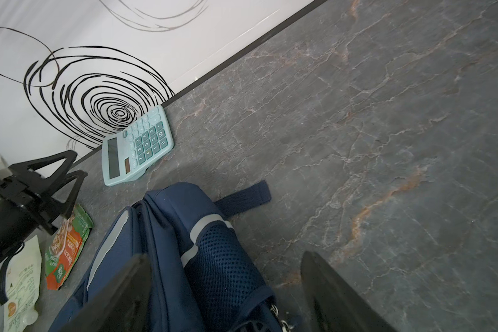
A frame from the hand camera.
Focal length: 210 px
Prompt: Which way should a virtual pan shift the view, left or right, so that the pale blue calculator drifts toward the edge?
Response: right

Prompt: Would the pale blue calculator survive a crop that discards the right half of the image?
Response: yes

